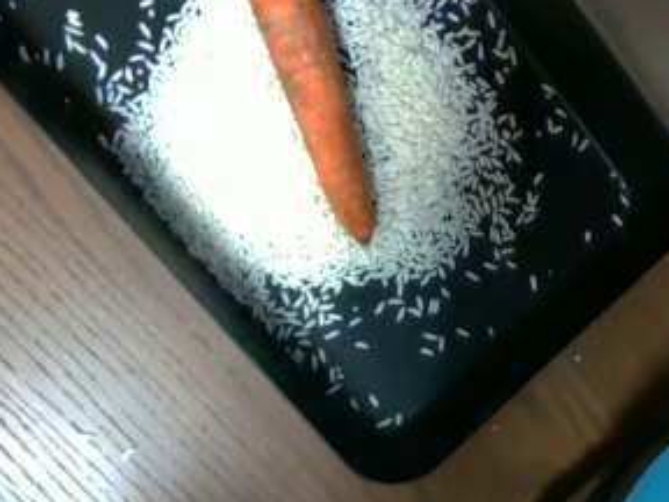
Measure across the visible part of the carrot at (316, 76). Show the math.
Actual size ≈ 2.3 cm
Edge pixels: (283, 90), (339, 68)
Apparent size = √((339 − 283)² + (90 − 68)²) = 60 px
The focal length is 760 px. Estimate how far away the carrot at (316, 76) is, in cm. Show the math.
Distance from the camera = focal length × actual size / apparent size = 760 × 2.3 / 60 = 29.1 cm
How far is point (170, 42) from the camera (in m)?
0.294
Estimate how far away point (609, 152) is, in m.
0.340
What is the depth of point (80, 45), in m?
0.287
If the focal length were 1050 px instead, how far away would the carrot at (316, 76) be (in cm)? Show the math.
Distance from the camera = focal length × actual size / apparent size = 1050 × 2.3 / 60 = 40.2 cm
